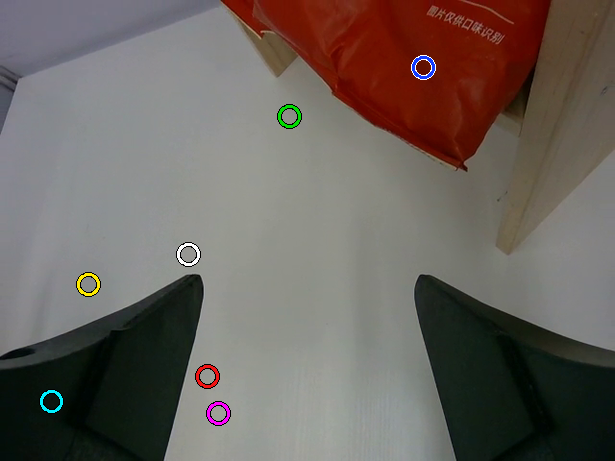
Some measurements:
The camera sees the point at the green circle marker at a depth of 19.8 inches.
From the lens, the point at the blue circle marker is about 5.9 inches away.
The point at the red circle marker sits 17.2 inches from the camera.
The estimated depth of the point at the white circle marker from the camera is 19.7 inches.
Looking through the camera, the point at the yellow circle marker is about 21.7 inches away.
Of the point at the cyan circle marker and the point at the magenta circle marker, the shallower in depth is the point at the cyan circle marker.
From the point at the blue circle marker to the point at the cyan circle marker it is 6.1 inches.
